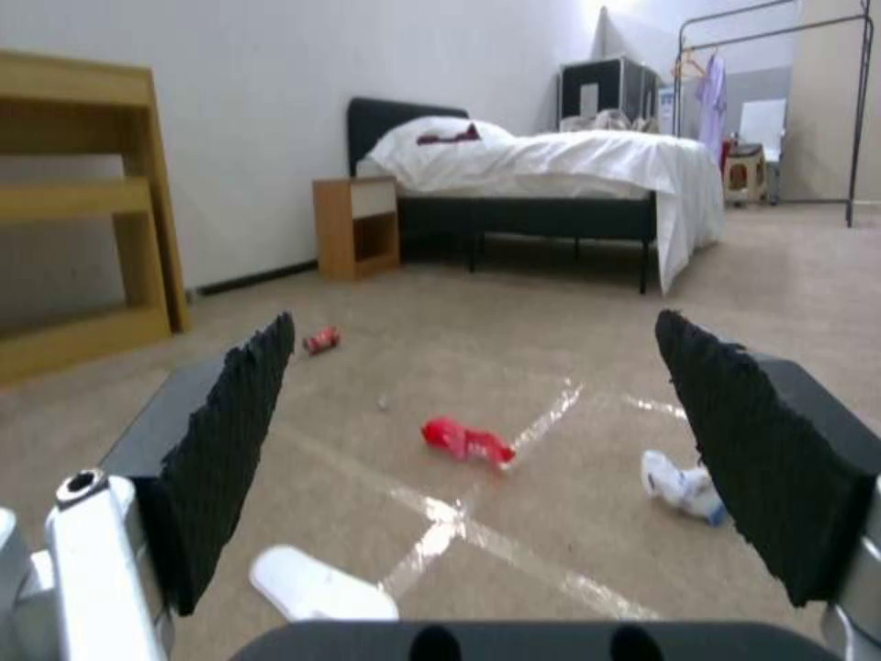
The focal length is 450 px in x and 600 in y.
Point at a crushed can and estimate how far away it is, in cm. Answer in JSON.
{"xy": [321, 341], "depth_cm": 158.7}
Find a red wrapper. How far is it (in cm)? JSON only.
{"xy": [465, 441], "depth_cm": 97.7}
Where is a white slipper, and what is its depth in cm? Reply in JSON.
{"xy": [317, 582], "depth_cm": 69.3}
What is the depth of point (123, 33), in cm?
201.4
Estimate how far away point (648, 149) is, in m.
1.991
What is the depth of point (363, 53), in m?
3.130
